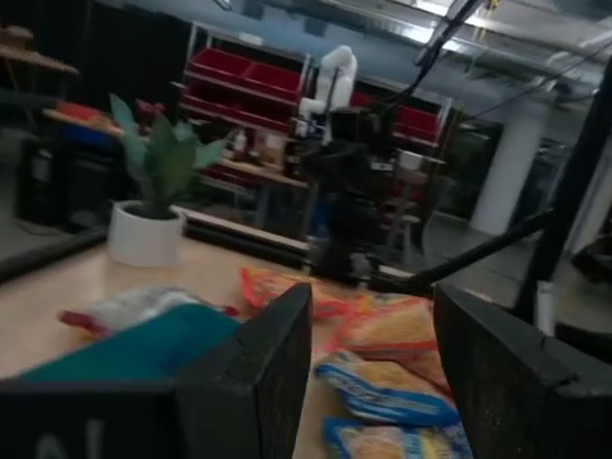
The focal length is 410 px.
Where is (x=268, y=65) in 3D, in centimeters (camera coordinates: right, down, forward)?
(-32.7, -145.8, 372.0)

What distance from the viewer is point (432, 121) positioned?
3.632 meters

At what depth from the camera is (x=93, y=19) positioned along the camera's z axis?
150.73 inches

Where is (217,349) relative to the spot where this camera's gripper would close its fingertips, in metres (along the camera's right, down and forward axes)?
(-0.034, 0.000, -0.038)

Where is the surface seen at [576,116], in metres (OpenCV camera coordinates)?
(3.381, -1.412, 4.854)

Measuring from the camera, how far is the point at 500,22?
4.110 metres

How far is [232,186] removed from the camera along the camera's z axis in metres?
3.681

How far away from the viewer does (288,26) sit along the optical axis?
195.99 inches

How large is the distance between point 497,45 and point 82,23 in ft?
13.911

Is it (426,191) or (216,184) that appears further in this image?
(216,184)

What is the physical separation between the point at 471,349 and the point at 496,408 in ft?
0.040

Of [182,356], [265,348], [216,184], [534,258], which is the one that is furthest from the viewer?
[216,184]

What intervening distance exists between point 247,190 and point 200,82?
3.542 feet

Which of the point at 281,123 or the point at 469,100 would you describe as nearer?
the point at 281,123

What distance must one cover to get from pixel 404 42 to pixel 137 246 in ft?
16.640

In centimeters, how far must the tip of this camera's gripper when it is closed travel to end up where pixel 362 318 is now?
43.6

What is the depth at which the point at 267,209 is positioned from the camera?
3290 millimetres

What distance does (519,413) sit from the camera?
63mm

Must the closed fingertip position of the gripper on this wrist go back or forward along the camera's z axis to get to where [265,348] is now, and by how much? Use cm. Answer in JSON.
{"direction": "back", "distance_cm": 3.9}

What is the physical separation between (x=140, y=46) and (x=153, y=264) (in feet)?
12.528

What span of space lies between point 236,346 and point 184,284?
1.806ft

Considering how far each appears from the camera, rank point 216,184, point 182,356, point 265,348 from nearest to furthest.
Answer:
point 265,348, point 182,356, point 216,184

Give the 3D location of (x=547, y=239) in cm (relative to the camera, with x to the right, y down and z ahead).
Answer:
(43.2, 1.7, 70.1)

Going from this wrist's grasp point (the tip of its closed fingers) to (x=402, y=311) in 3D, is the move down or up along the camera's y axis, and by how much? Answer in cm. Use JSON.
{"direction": "down", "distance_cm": 8.1}

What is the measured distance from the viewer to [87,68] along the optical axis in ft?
12.602

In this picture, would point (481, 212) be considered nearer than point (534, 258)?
No

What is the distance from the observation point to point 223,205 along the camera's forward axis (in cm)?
371.1
